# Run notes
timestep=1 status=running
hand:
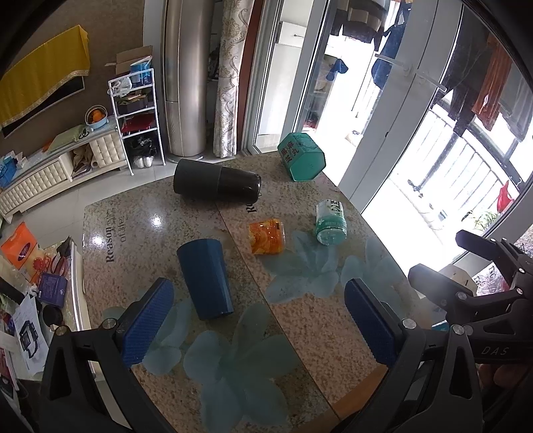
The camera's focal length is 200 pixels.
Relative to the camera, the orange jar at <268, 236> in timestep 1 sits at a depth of 0.343 m.
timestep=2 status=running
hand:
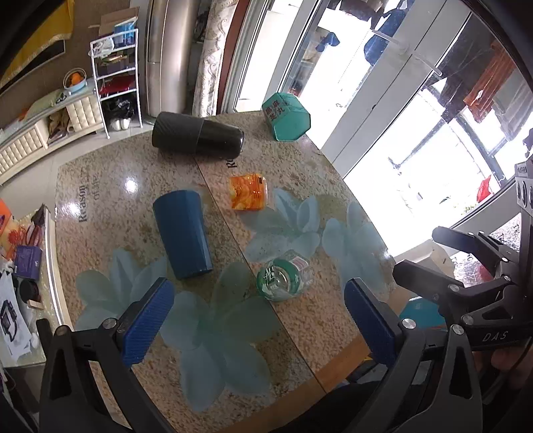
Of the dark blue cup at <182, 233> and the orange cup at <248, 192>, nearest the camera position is the dark blue cup.
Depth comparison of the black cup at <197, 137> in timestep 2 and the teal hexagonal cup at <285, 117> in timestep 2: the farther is the teal hexagonal cup.
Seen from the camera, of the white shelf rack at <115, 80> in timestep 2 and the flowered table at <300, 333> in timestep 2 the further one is the white shelf rack.
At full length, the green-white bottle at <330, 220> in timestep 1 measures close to 0.097 m.
